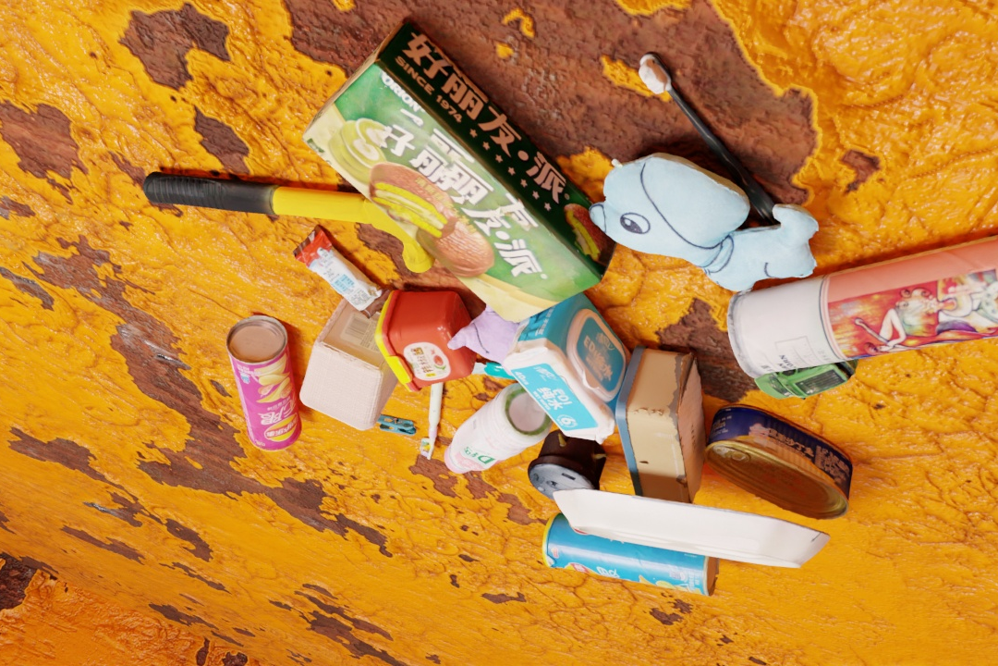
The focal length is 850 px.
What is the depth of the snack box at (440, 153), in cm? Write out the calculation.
Edge pixels: (352, 75), (573, 296)
True span across the line of sight: about 24.7 cm
Span in pixels = sqrt((573 - 352)^2 + (296 - 75)^2) = 313 px
Distance = focal length * true span / span in pixels = 850 * 24.7 / 313 = 67.1 cm
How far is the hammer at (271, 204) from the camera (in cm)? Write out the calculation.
Edge pixels: (143, 182), (433, 259)
True span across the line of sight: about 27.9 cm
Span in pixels = sqrt((433 - 143)^2 + (259 - 182)^2) = 300 px
Distance = focal length * true span / span in pixels = 850 * 27.9 / 300 = 79.0 cm
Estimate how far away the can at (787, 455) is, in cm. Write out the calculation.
Edge pixels: (710, 427), (848, 496)
True span across the line of sight: about 14.9 cm
Span in pixels = sqrt((848 - 710)^2 + (496 - 427)^2) = 154 px
Distance = focal length * true span / span in pixels = 850 * 14.9 / 154 = 82.2 cm
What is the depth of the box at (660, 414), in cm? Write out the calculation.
Edge pixels: (669, 351), (652, 498)
True span across the line of sight: about 14.0 cm
Span in pixels = sqrt((669 - 652)^2 + (498 - 351)^2) = 148 px
Distance = focal length * true span / span in pixels = 850 * 14.0 / 148 = 80.4 cm
